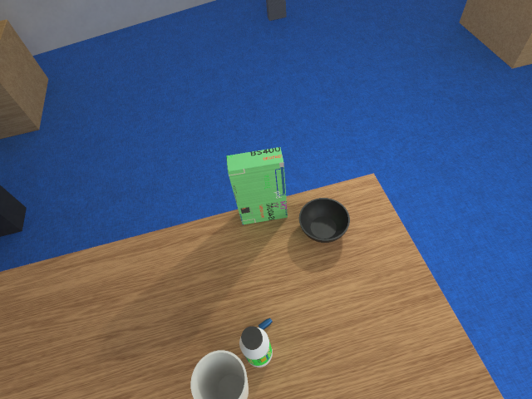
**Would the box at x=258, y=184 go between two walls 3.8 centimeters apart? Yes or no?**
no

**Measure the width of the bowl at x=324, y=219 from the image. (Unit: cm) Reply in plain English.**
Just about 9.8 centimeters.

**How far do you reckon the bowl at x=324, y=219 is from the bottle at x=256, y=347 in cm? Reply in plain English.**
Close to 30.9 centimeters.

**Please identify which of the bottle at x=256, y=347 and the bowl at x=324, y=219 is nearest the camera. Reply in plain English.**
That's the bottle.

**Give the depth of the box at x=258, y=184 relative to the camera. (Unit: cm) Reply in plain English.**
63.6 centimeters or so.

